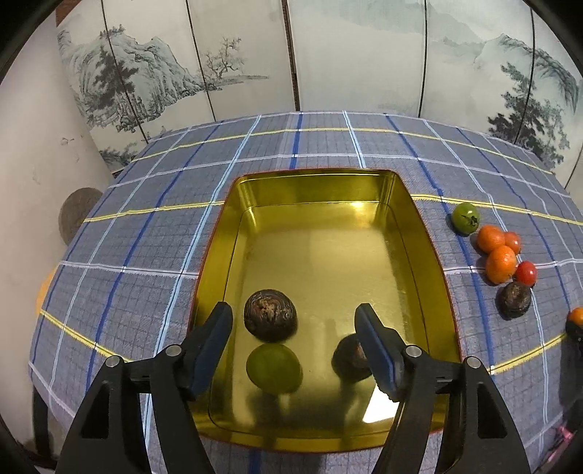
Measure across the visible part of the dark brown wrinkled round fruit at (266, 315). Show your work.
True size ~ 4.0 cm
Endpoints: (243, 315), (296, 315)
Size in the image = 296 - 243 = 53 px
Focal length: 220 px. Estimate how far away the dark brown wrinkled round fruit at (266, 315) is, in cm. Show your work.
Depth = focal length * true size / size in the image = 220 * 4.0 / 53 = 16.6 cm
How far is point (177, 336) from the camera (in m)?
0.175
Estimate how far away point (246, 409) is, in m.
0.134
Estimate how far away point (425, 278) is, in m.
0.160
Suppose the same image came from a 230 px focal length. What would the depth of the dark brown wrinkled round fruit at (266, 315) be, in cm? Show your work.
Depth = focal length * true size / size in the image = 230 * 4.0 / 53 = 17.4 cm
